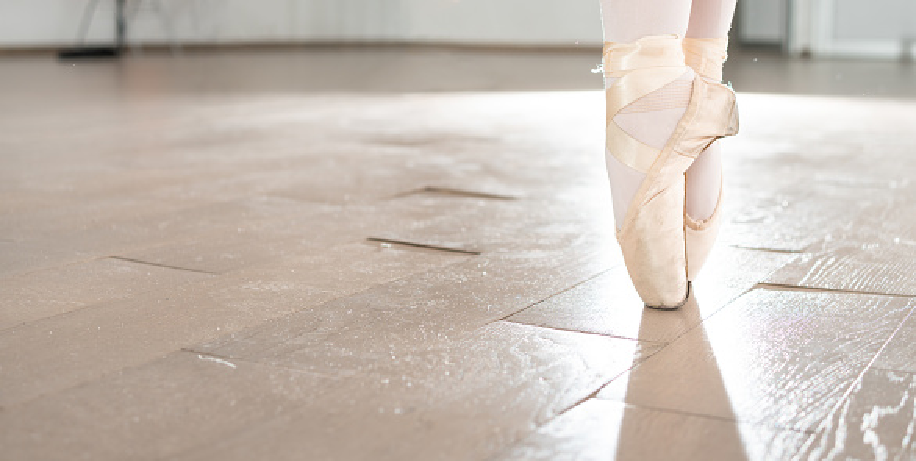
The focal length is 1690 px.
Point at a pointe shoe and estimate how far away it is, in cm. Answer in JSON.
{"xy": [660, 167], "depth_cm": 179.6}
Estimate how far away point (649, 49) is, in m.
1.780
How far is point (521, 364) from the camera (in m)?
1.633
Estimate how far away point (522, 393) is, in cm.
155.2
